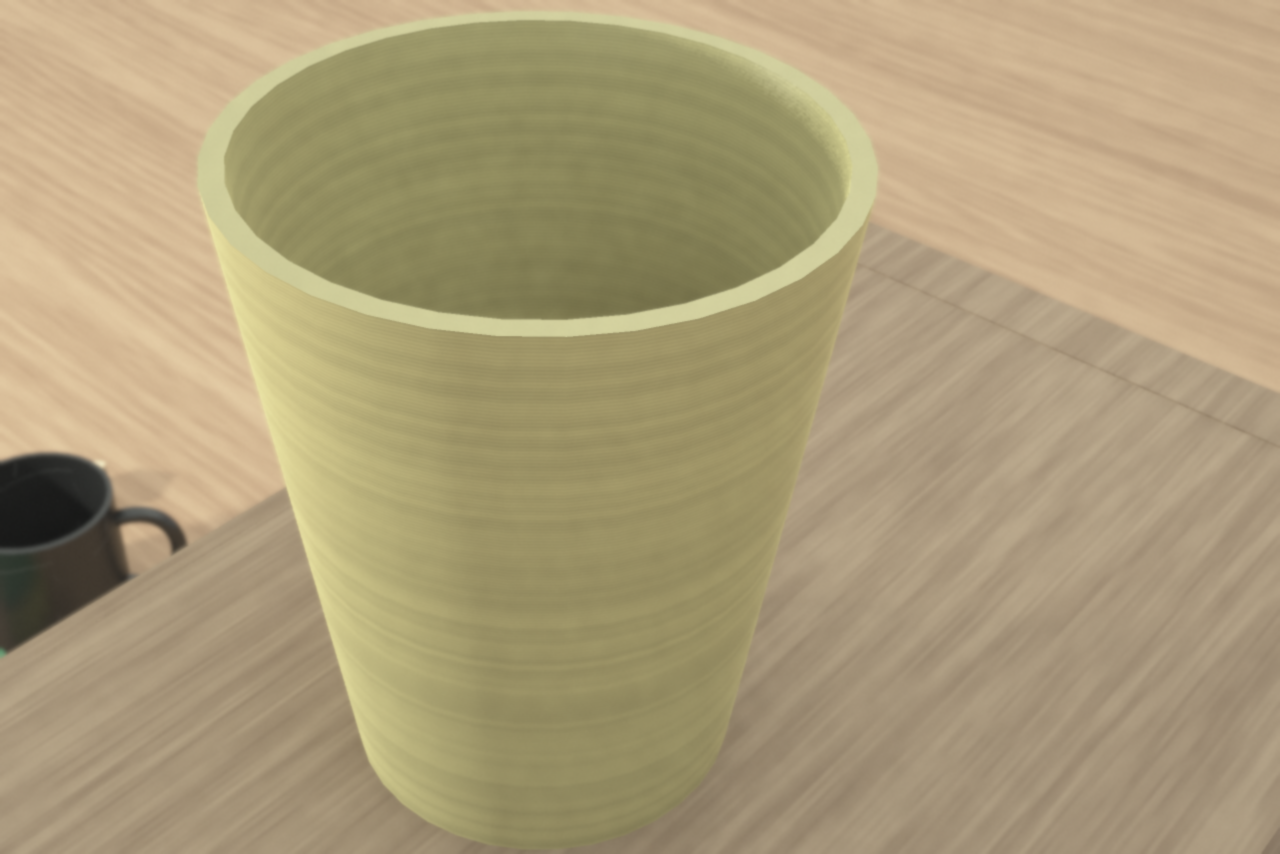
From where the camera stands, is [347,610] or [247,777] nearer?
[347,610]

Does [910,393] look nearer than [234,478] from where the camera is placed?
Yes

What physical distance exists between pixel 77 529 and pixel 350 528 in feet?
2.889

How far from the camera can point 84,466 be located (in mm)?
986

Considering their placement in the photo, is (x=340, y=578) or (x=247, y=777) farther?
(x=247, y=777)

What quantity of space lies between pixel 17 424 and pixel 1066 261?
0.809 meters

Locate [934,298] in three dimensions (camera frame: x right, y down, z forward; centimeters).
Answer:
(6.1, -2.6, 34.8)

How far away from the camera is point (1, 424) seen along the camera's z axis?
3.778 feet

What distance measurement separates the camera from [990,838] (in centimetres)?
23.7

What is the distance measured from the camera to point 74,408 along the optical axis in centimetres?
116.8

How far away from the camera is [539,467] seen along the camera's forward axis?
7.09 inches

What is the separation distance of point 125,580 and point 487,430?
2.838 ft

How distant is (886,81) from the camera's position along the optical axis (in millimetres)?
1620

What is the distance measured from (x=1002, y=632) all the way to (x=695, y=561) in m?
0.089

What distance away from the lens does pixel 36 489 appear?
100.1 centimetres

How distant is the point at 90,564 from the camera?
0.948 m

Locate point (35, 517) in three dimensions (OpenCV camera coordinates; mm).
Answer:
(-362, 54, 1012)

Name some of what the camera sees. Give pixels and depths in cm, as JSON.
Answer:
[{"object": "cup", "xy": [539, 460], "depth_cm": 17.9}]
